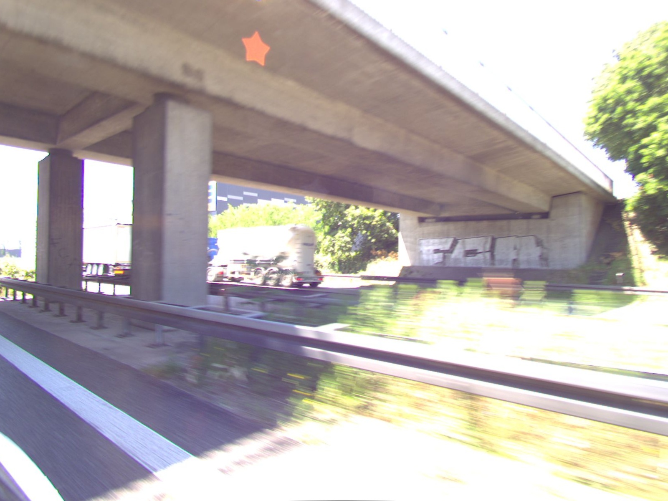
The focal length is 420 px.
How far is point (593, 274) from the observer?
23.2 meters

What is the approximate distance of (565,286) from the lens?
1963cm

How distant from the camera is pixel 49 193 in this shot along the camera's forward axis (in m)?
13.5

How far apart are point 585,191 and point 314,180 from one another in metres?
17.0

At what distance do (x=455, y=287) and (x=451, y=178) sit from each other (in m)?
12.4

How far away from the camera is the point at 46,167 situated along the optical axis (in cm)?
1378

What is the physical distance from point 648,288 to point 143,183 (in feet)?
78.8

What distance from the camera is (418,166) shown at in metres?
14.9

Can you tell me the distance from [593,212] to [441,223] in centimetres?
1014

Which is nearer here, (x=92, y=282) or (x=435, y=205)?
(x=92, y=282)

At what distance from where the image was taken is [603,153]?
100 feet

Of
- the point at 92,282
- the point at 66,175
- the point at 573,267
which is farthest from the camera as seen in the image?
the point at 573,267

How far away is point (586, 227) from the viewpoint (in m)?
26.1

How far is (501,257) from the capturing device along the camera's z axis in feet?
93.1

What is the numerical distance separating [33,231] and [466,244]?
25357mm

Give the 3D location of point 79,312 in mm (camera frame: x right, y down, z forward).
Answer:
(-6745, 1617, 11280)

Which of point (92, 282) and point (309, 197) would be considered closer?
point (92, 282)

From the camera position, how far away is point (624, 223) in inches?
1081

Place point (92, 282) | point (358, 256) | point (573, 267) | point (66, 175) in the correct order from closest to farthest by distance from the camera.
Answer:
1. point (66, 175)
2. point (92, 282)
3. point (573, 267)
4. point (358, 256)

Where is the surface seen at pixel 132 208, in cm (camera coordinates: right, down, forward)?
(-432, -87, 907)

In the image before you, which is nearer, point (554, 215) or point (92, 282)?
point (92, 282)

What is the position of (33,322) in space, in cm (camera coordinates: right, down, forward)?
(-692, 160, 980)

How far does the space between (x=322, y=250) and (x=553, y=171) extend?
12430 mm
